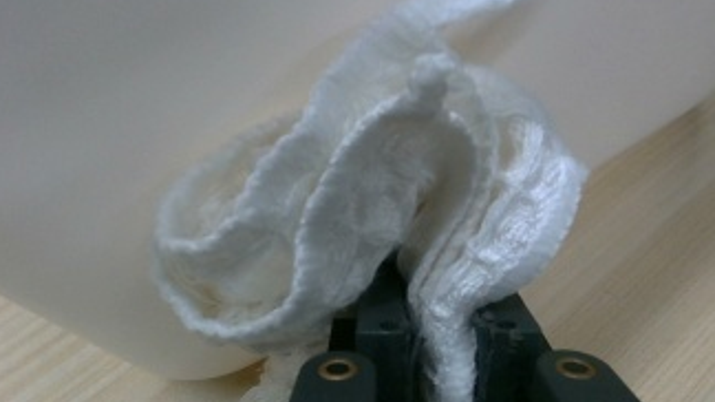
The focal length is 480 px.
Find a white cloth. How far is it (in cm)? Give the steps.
Pixel: (422, 166)
Endpoints: (162, 209), (536, 271)
Apparent size = √((536 - 162)² + (271 - 209)²) = 379 px
Real size ≈ 6.5 cm
Distance = focal length × real size / apparent size = 480 × 6.5 / 379 = 8.2 cm
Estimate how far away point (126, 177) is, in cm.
7.4
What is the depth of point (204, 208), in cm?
8.2
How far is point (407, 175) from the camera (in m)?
0.085
